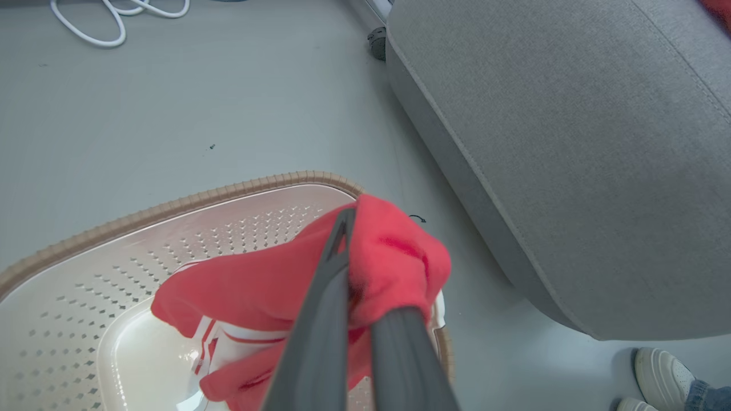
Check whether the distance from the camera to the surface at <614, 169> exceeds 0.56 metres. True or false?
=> false
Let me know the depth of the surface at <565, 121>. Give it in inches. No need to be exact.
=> The depth is 11 inches.
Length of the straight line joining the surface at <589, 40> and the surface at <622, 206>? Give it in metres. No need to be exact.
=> Around 0.15 metres.
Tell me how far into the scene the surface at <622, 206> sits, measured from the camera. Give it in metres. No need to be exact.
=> Approximately 0.25 metres.
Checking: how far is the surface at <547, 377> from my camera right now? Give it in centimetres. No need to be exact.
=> 41 centimetres from the camera.
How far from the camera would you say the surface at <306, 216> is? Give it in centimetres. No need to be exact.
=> It's about 29 centimetres away.
